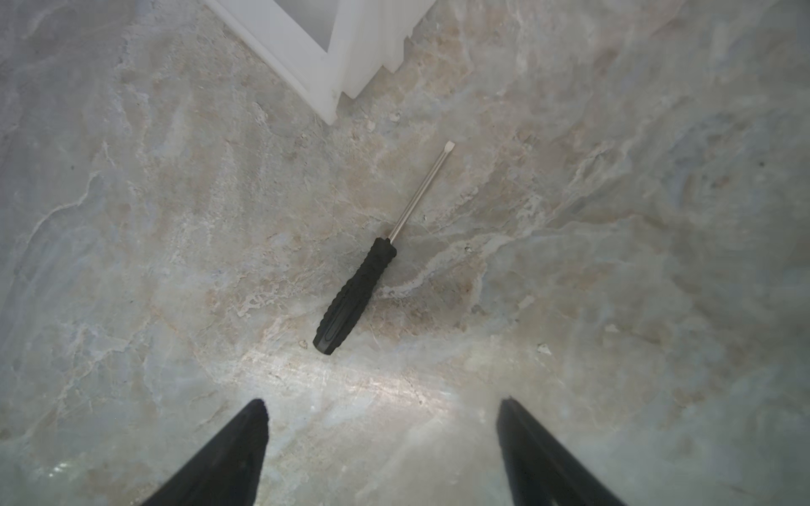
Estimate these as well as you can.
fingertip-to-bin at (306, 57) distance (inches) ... 6.1
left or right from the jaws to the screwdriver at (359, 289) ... left
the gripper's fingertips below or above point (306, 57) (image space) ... below
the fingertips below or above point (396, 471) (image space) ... above
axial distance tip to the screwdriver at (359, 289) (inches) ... 3.2
